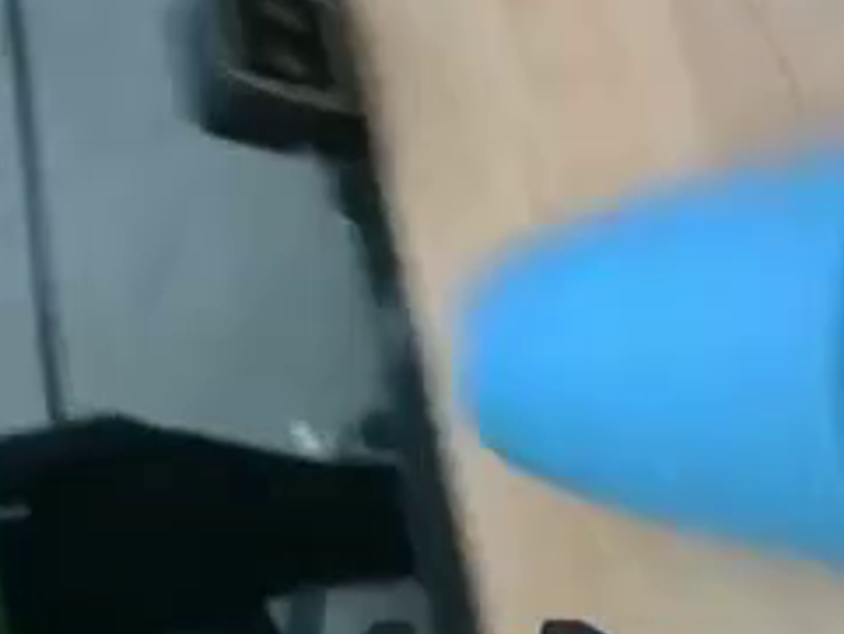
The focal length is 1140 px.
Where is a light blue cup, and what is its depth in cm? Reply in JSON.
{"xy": [772, 359], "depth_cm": 16.9}
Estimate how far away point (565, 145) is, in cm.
29.7
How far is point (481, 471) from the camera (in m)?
0.317
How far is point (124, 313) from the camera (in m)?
2.044
